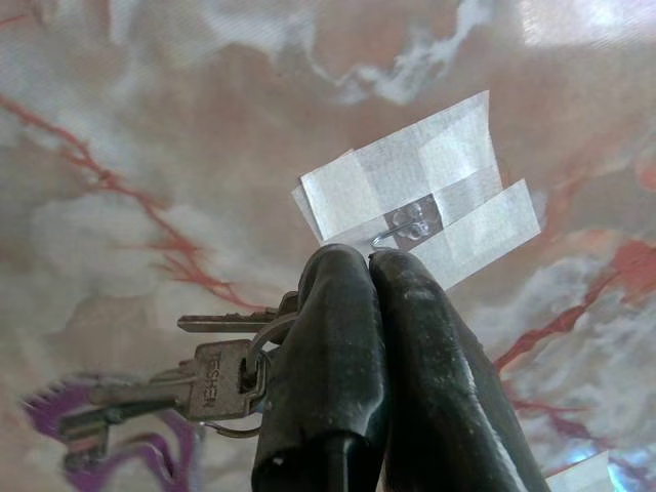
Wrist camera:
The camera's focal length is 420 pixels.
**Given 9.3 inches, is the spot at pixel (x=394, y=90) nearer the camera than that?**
yes

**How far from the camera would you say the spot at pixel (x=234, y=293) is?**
~8.4 inches

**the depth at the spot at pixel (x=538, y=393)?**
~10.9 inches

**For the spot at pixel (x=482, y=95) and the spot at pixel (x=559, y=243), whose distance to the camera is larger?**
the spot at pixel (x=559, y=243)

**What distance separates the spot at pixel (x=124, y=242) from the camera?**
~7.6 inches

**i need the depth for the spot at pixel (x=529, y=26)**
~7.1 inches

